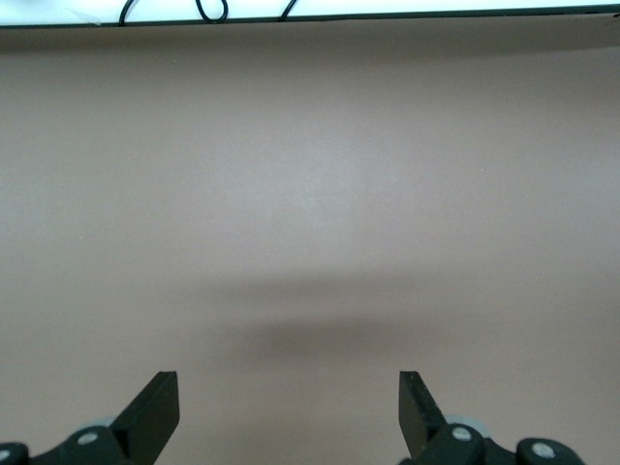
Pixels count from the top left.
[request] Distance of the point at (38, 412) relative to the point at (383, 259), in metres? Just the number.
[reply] 0.535
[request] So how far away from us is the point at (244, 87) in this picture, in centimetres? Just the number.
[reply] 51.1
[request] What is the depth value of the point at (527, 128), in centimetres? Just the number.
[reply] 51.4
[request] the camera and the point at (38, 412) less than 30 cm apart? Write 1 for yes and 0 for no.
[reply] 0
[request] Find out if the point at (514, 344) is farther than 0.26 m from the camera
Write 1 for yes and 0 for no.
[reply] 1
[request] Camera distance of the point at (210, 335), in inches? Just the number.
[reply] 20.7
